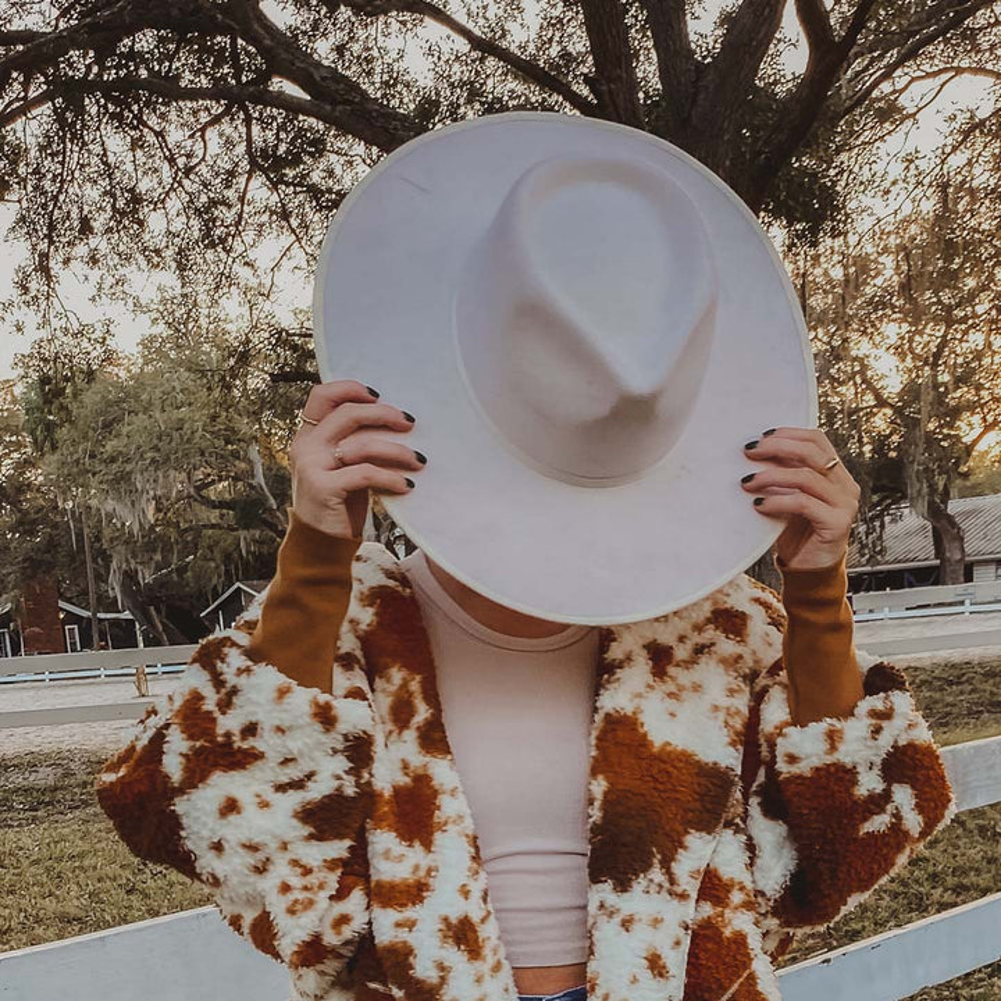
The width of the beige felt hat at pixel 567,359 is forty centimetres.
The camera sees the pink ribbed tank top at pixel 522,766 at a depth of one hundred nineteen centimetres.
The range from the camera to the brown and white fur coat at pixel 403,834 is one hundred thirteen centimetres.
